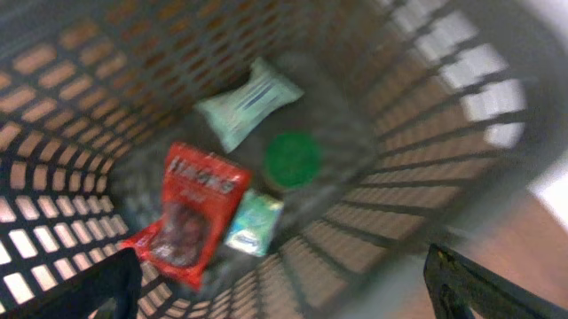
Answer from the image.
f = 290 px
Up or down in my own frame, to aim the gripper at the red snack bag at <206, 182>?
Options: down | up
down
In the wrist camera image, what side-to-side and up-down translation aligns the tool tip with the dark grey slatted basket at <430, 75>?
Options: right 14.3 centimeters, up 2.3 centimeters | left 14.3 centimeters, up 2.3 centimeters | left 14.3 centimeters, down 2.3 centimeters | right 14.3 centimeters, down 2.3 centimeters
right 14.3 centimeters, up 2.3 centimeters
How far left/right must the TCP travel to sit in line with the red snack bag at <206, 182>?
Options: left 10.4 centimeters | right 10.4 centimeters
left 10.4 centimeters
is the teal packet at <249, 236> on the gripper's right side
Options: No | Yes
No
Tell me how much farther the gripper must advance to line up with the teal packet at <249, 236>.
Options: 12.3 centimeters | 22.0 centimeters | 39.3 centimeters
22.0 centimeters
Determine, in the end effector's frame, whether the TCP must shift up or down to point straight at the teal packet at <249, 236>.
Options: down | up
down
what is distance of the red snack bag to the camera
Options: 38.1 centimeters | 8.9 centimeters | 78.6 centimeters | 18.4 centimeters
38.1 centimeters
